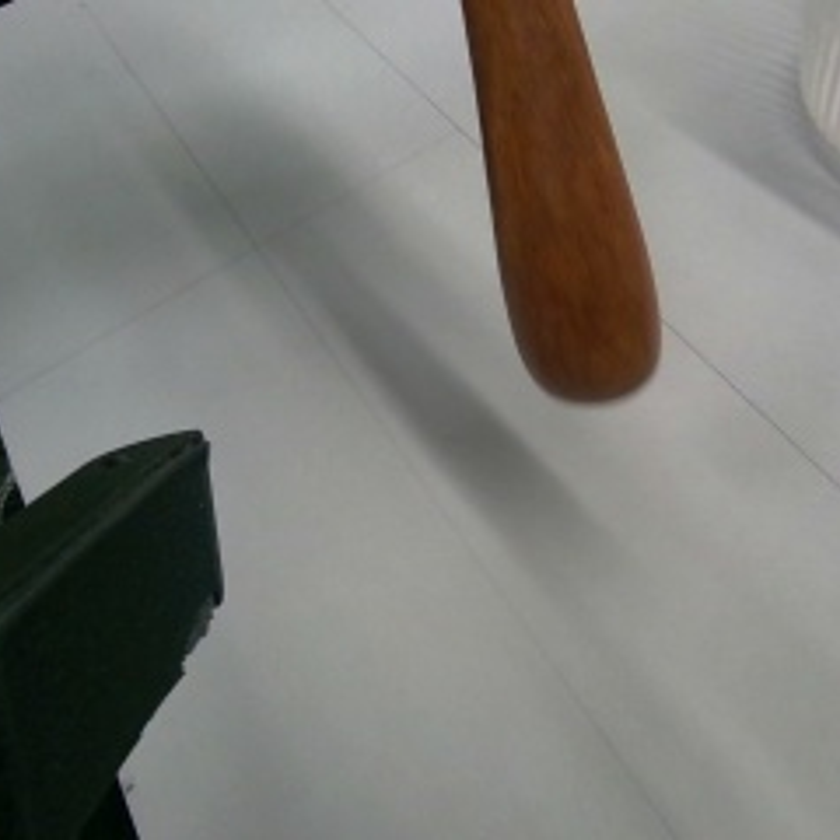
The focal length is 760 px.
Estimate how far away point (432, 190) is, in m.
0.288
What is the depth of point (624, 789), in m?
0.181
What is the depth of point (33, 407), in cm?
26.3
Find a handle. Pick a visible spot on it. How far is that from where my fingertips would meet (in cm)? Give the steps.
Where the fingertips would meet: pixel (580, 463), depth ≈ 11.2 cm
Handle: pixel (568, 243), depth ≈ 13.8 cm
Forward = object depth − fingertip depth = 13.8 − 11.2 = 2.6 cm
Right of the fingertips ≈ 0.0 cm
Down from the fingertips ≈ -3.8 cm
Straight-line distance = √(forward² + right² + down²) = √(2.6² + 0.0² + (-3.8)²) = 4.6 cm
